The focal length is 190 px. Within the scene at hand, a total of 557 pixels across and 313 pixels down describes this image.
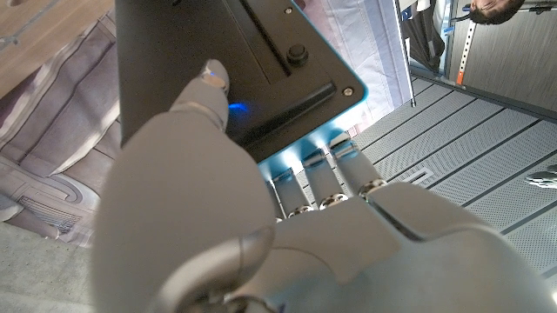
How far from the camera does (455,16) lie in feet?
5.474

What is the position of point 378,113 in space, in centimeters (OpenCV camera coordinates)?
(54.6, -24.2, 103.3)

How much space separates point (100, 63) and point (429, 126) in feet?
7.960

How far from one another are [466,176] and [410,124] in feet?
2.263

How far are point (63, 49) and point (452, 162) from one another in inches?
92.81

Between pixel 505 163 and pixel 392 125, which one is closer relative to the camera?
pixel 505 163

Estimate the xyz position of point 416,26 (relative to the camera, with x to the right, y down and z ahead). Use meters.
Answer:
(1.329, -1.186, 1.832)

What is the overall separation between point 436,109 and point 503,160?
71.0 cm

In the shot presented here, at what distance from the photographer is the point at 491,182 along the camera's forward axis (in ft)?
4.673

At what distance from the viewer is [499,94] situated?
66.74 inches

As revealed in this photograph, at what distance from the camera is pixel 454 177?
155.3 centimetres

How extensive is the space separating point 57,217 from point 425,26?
2.897 meters

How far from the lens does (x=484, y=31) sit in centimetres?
157.4

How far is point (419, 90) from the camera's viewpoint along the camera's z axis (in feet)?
7.298

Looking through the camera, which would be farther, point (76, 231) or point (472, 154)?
point (472, 154)

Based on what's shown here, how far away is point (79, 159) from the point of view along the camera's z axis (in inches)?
29.49

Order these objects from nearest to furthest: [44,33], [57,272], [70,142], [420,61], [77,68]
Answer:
[44,33] < [77,68] < [70,142] < [57,272] < [420,61]

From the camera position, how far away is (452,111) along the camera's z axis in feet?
6.159

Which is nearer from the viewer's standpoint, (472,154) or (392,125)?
(472,154)

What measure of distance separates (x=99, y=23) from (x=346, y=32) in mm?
805

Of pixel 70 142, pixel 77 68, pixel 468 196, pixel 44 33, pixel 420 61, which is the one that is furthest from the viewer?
pixel 420 61

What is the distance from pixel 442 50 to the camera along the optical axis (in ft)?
6.466

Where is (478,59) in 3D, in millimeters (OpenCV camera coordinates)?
(1783, -838, 1708)
